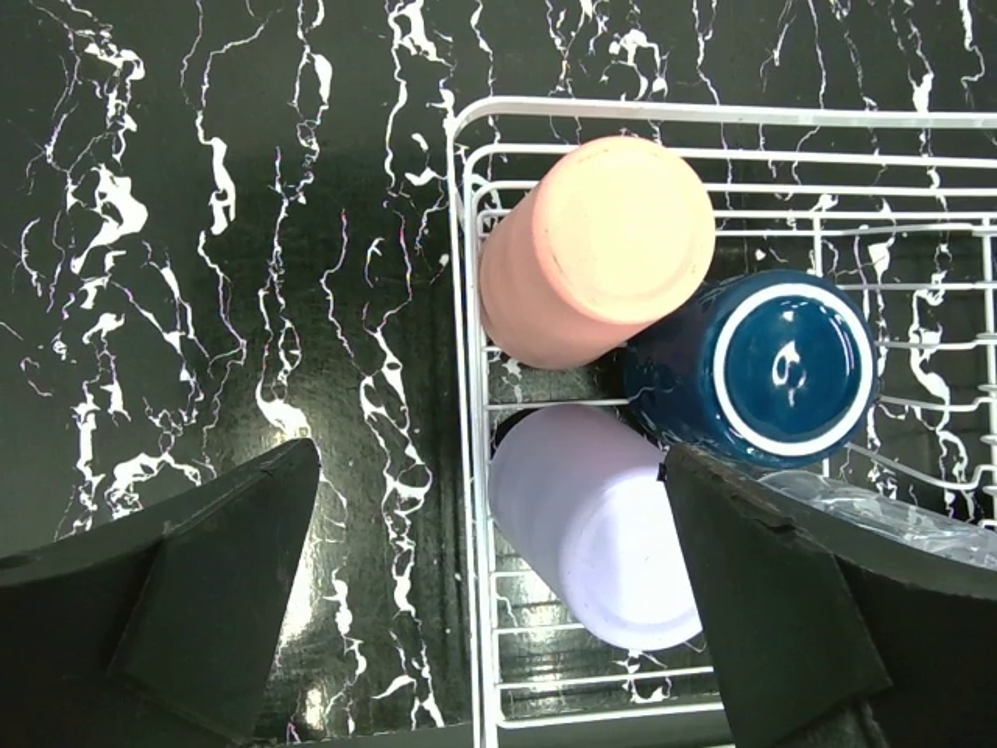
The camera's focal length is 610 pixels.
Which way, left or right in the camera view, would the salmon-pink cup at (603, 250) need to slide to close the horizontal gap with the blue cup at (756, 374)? right
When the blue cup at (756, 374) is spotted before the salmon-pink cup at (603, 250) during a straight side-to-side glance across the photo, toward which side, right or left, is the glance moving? left
